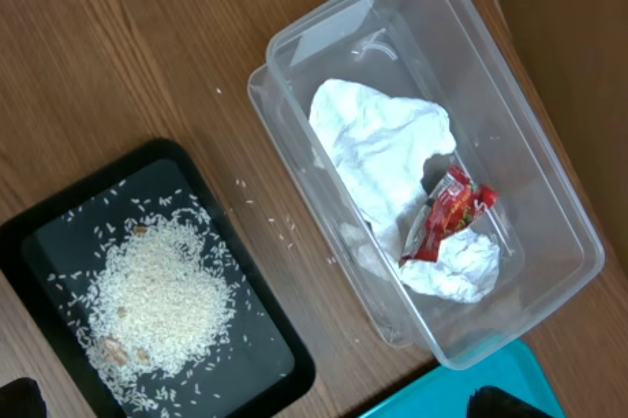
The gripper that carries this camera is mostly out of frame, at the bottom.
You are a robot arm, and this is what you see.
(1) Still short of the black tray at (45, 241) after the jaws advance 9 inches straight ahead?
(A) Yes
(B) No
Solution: A
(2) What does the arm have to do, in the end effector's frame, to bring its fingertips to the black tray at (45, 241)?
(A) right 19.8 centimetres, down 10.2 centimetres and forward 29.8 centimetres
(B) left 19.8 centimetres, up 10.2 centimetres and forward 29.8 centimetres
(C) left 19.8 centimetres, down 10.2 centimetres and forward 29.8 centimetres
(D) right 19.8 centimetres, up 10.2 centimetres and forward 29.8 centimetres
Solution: C
